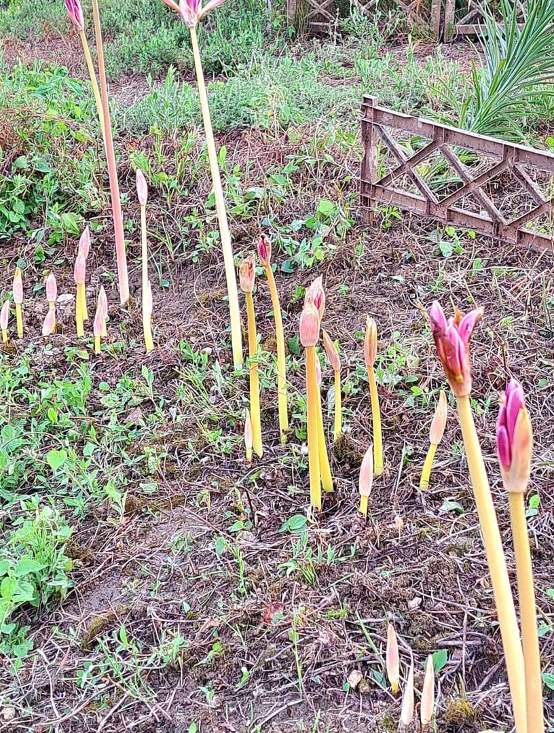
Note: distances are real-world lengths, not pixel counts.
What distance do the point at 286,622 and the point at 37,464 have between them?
1.04 m

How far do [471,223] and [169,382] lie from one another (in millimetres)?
1397

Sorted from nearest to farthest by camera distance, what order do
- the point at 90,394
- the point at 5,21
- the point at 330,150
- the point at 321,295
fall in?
the point at 321,295 < the point at 90,394 < the point at 330,150 < the point at 5,21

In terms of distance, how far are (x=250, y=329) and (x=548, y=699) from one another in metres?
1.37

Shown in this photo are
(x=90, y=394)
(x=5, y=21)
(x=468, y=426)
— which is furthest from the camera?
(x=5, y=21)

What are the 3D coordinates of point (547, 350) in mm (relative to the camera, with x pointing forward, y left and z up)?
(2488, -907, 52)

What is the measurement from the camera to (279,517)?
2071 millimetres

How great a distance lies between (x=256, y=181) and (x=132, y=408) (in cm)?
151

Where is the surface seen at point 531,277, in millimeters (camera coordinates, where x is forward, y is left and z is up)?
(2823, -967, 338)

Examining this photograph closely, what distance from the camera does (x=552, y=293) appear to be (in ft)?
9.06

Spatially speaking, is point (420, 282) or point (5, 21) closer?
point (420, 282)

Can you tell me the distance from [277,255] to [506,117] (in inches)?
49.9

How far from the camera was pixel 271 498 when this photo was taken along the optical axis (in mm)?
2142

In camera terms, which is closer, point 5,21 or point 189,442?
point 189,442

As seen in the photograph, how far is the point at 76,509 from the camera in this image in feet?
7.22

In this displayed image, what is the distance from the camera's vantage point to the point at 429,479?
2.09 meters

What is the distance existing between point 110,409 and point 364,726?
1.44 meters

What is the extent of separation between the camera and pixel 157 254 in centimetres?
349

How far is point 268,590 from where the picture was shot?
183 cm

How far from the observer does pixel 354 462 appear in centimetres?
220

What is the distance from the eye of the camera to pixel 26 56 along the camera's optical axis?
227 inches

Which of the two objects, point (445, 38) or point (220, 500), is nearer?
point (220, 500)

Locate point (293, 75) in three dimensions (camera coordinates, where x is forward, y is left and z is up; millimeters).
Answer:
(4624, -103, 1806)
